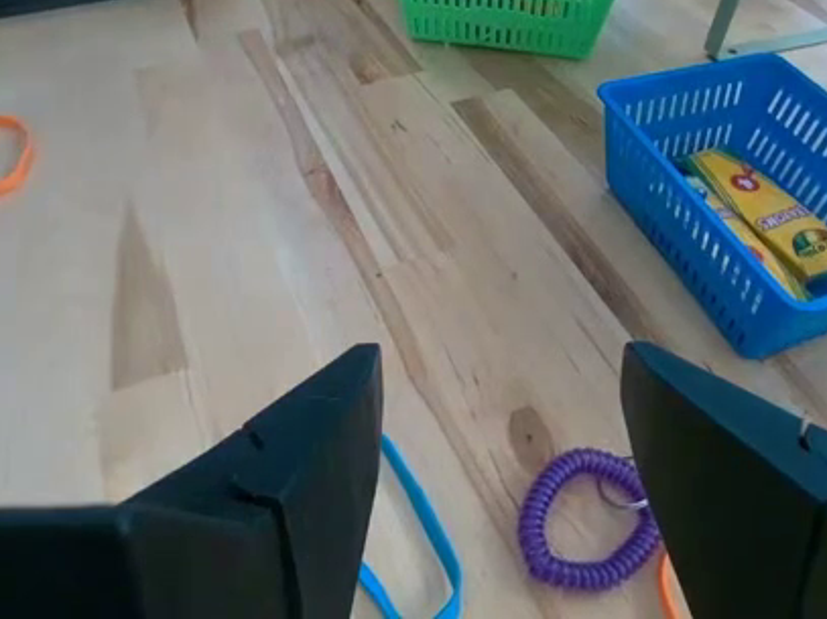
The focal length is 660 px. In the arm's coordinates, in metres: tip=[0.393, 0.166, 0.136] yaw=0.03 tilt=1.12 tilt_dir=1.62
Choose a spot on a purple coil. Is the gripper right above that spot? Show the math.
Purple coil: at (571, 575)
Spot straight below the gripper: (501, 614)
Error right in the image ≈ 0.023 m
Error up in the image ≈ 0.010 m
Image right, in the arm's axes = (cos(yaw), sin(yaw)) = (cos(0.03), sin(0.03)) = (1.000, 0.030)
Image up, in the arm's axes = (-sin(yaw), cos(yaw)) = (-0.030, 1.000)
Move = error right * image right + error up * image up = 0.023 * (1.000, 0.030) + 0.010 * (-0.030, 1.000) = (0.023, 0.011) m
Goal = tip + move = (0.393, 0.166) + (0.023, 0.011) = (0.416, 0.177) m
Distance to move = sqrt(0.023^2 + 0.011^2) = 0.025 m
Lined up (within 0.02 m)? 0.025 >= 0.02, so no
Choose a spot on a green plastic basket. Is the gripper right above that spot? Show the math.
Green plastic basket: at (541, 17)
Spot straight below the gripper: (501, 614)
Error right in the image ≈ 0.042 m
Error up in the image ≈ 0.345 m
Image right, in the arm's axes = (cos(yaw), sin(yaw)) = (cos(0.03), sin(0.03)) = (1.000, 0.030)
Image up, in the arm's axes = (-sin(yaw), cos(yaw)) = (-0.030, 1.000)
Move = error right * image right + error up * image up = 0.042 * (1.000, 0.030) + 0.345 * (-0.030, 1.000) = (0.032, 0.346) m
Goal = tip + move = (0.393, 0.166) + (0.032, 0.346) = (0.425, 0.512) m
Distance to move = sqrt(0.032^2 + 0.346^2) = 0.347 m
Lined up (within 0.02 m)? 0.347 >= 0.02, so no
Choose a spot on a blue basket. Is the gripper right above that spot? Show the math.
Blue basket: at (744, 104)
Spot straight below the gripper: (501, 614)
Error right in the image ≈ 0.146 m
Error up in the image ≈ 0.248 m
Image right, in the arm's axes = (cos(yaw), sin(yaw)) = (cos(0.03), sin(0.03)) = (1.000, 0.030)
Image up, in the arm's axes = (-sin(yaw), cos(yaw)) = (-0.030, 1.000)
Move = error right * image right + error up * image up = 0.146 * (1.000, 0.030) + 0.248 * (-0.030, 1.000) = (0.139, 0.252) m
Goal = tip + move = (0.393, 0.166) + (0.139, 0.252) = (0.532, 0.418) m
Distance to move = sqrt(0.139^2 + 0.252^2) = 0.288 m
Lined up (within 0.02 m)? 0.288 >= 0.02, so no
